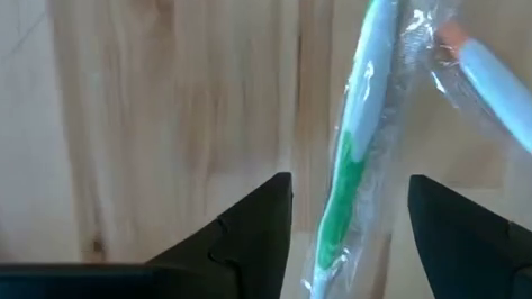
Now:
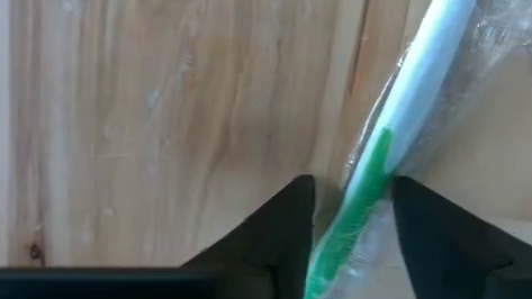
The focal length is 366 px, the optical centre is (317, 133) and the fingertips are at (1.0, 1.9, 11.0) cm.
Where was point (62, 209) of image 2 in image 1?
[110, 216]
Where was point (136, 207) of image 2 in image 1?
[160, 209]
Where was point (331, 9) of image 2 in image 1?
[274, 53]
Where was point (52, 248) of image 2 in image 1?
[108, 244]
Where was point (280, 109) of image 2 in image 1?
[250, 127]
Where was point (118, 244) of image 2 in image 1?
[152, 237]
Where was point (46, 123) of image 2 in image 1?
[92, 155]
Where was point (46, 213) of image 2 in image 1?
[100, 219]
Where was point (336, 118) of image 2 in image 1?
[292, 127]
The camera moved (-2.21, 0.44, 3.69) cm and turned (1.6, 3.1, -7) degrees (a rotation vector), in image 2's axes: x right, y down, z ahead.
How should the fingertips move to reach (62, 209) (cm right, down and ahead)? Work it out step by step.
Match in image 1: (110, 216)
Lens distortion: small
Corrected for the turn = (110, 216) rotated by (-1.6, -3.1, 7) degrees = (72, 202)
Parallax in x = 72 - 62 = 10 px
Pixels from centre = 72 - 317 = -245 px
Depth = (focal length * move right - pixels from centre * move ahead) / parallax = (366 * (-2.21) - (-245) * 3.69) / 10 = (-808.86 - (-904.05)) / 10 = 95.19 / 10 = 9.5 cm
Right of the camera = (x - centre x) * depth / focal length = (62 - 317) * 9.5 / 366 = -6.6 cm
Down from the camera = (y - centre y) * depth / focal length = (209 - 133) * 9.5 / 366 = 2.0 cm
Offset = (right, down, depth) - fingertips = (-6.6, 2.0, 9.5) - (1.0, 1.9, 11.0) = (-7.6, 0.1, -1.5) cm
Would closing now pinch that exact spot? no
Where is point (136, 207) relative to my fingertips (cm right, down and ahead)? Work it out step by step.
Match in image 1: (160, 209)
Lens distortion: small
Corrected for the turn = (160, 209) rotated by (-1.6, -3.1, 7) degrees = (126, 200)
Parallax in x = 126 - 136 = -10 px
Pixels from centre = 126 - 317 = -191 px
Depth = (focal length * move right - pixels from centre * move ahead) / parallax = (366 * (-2.21) - (-191) * 3.69) / (-10) = (-808.86 - (-704.79)) / (-10) = -104.07 / (-10) = 10.4 cm
Right of the camera = (x - centre x) * depth / focal length = (136 - 317) * 10.4 / 366 = -5.1 cm
Down from the camera = (y - centre y) * depth / focal length = (207 - 133) * 10.4 / 366 = 2.1 cm
Offset = (right, down, depth) - fingertips = (-5.1, 2.1, 10.4) - (1.0, 1.9, 11.0) = (-6.1, 0.2, -0.6) cm
Would closing now pinch that exact spot? no
